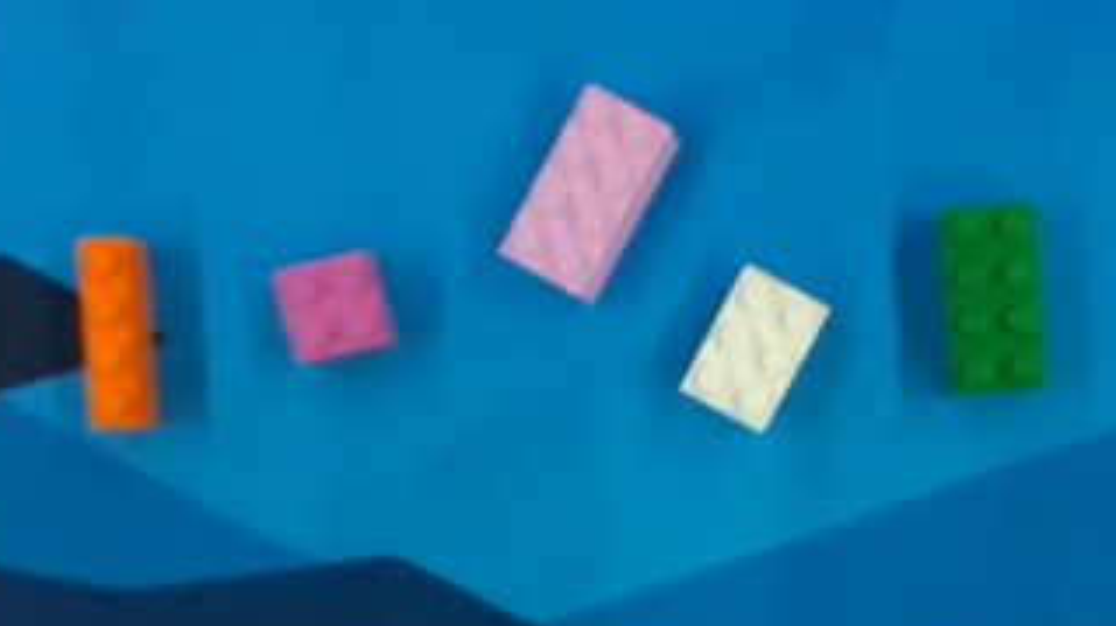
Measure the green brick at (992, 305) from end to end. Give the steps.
True span ≈ 3.1 cm
Endpoints: (987, 209), (998, 390)
Apparent span = √((998 − 987)² + (390 − 209)²) = 181 px
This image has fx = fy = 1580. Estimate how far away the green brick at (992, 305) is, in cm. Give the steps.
Distance from the camera = focal length × true span / apparent span = 1580 × 3.1 / 181 = 27.1 cm
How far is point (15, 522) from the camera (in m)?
0.281
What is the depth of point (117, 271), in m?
0.268
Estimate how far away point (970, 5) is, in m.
0.274
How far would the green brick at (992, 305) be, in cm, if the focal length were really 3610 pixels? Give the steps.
Distance from the camera = focal length × true span / apparent span = 3610 × 3.1 / 181 = 61.8 cm
